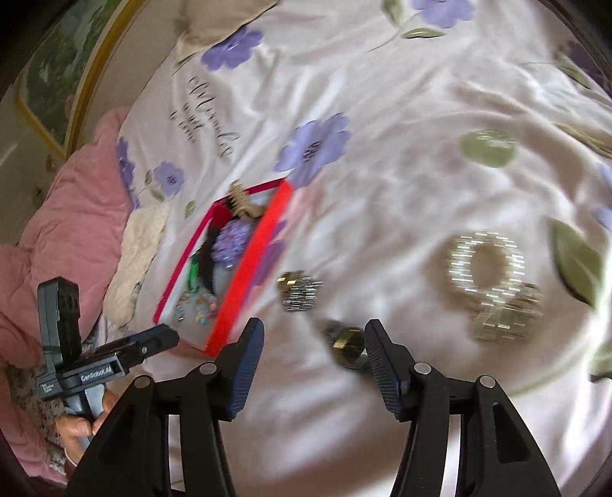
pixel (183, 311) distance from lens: 35.9 cm
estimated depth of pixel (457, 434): 7.9 cm
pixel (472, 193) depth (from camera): 17.0 cm
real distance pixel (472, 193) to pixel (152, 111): 78.5 cm
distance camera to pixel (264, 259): 31.1 cm
